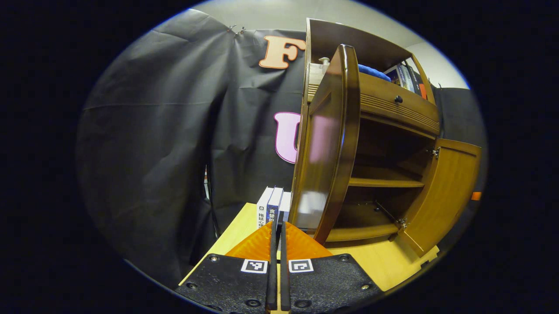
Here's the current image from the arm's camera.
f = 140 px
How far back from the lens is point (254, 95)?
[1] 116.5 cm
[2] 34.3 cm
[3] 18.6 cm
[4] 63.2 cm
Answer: [4]
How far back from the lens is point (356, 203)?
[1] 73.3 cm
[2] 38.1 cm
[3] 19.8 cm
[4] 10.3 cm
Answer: [1]
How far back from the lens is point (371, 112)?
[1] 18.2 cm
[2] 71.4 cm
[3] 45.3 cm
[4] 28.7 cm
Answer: [4]
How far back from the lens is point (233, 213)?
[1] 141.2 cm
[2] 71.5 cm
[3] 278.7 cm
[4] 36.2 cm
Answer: [2]
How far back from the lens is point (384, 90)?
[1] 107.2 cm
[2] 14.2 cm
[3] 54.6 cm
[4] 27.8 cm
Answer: [4]
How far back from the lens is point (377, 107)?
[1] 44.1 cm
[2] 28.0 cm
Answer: [2]
